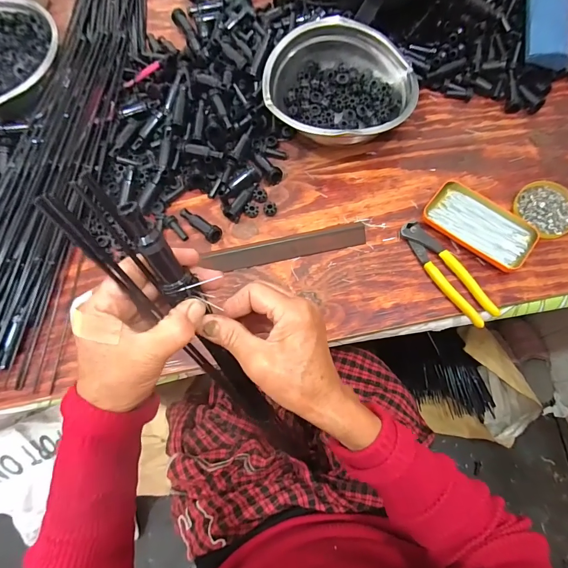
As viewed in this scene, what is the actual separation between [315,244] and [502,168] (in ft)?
1.01

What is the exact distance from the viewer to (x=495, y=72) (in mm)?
567

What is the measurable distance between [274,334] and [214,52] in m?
0.52

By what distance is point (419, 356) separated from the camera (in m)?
1.06

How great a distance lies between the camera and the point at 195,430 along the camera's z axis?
542 mm

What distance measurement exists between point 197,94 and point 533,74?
532 mm

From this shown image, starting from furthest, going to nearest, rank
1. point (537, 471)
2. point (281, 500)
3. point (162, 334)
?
point (537, 471), point (281, 500), point (162, 334)

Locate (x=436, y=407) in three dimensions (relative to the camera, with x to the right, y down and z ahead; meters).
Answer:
(0.492, 0.400, 1.089)

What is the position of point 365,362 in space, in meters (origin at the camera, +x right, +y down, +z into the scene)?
(0.133, 0.129, 0.561)

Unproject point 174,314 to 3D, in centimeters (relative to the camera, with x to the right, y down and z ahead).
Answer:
(-7.5, 2.3, 26.0)

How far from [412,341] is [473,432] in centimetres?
36.5

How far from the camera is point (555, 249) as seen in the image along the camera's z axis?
474 millimetres

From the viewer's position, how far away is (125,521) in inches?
11.93

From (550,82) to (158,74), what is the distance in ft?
2.02

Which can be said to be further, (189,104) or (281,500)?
(189,104)

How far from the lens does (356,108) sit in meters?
0.57

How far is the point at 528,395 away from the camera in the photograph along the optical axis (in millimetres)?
880

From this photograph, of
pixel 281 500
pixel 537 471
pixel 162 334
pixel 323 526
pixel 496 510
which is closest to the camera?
pixel 162 334

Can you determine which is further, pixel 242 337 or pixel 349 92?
pixel 349 92

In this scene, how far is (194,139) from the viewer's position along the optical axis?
557 millimetres

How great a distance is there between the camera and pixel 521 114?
1.831 feet

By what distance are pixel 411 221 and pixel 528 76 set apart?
340mm

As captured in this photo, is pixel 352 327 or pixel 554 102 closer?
pixel 352 327
